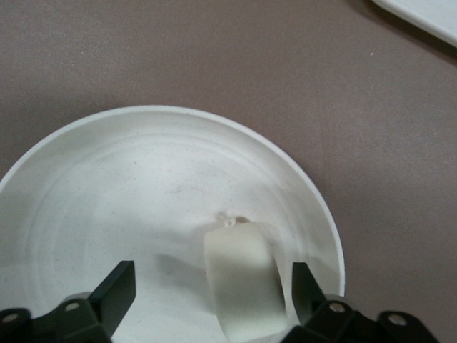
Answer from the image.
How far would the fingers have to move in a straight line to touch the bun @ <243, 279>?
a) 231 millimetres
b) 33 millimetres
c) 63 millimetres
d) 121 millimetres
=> b)
